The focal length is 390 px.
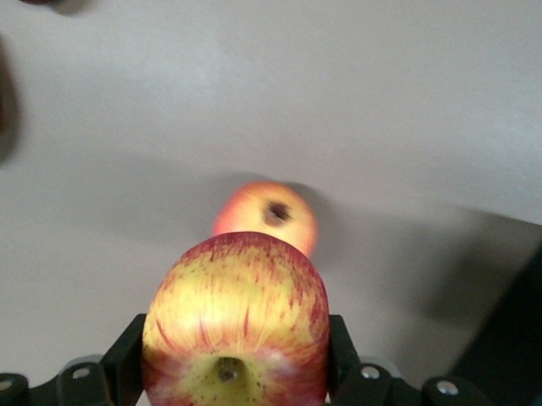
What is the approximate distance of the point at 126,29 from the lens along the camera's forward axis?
1.052 feet

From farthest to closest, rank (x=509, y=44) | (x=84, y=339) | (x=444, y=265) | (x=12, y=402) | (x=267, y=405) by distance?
(x=84, y=339), (x=444, y=265), (x=509, y=44), (x=267, y=405), (x=12, y=402)

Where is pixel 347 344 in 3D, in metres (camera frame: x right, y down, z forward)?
(0.026, 0.047, 0.132)

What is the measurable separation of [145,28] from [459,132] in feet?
0.86

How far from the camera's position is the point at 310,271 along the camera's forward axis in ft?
0.47

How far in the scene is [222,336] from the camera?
11.9cm

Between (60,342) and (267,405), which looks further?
(60,342)

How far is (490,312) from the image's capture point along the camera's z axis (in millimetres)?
322

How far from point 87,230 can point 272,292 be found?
29.8 cm

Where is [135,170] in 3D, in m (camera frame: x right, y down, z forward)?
(-0.121, -0.029, 0.346)

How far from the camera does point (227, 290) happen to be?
0.403 ft

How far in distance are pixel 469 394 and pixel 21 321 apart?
43.9 centimetres

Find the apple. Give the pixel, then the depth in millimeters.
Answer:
(234, 338), 119 millimeters

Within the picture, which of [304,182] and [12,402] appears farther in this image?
[304,182]

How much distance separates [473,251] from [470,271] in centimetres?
1.7

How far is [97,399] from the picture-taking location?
9.4 cm

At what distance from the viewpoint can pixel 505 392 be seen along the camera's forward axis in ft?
0.87

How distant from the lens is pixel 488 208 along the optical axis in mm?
305
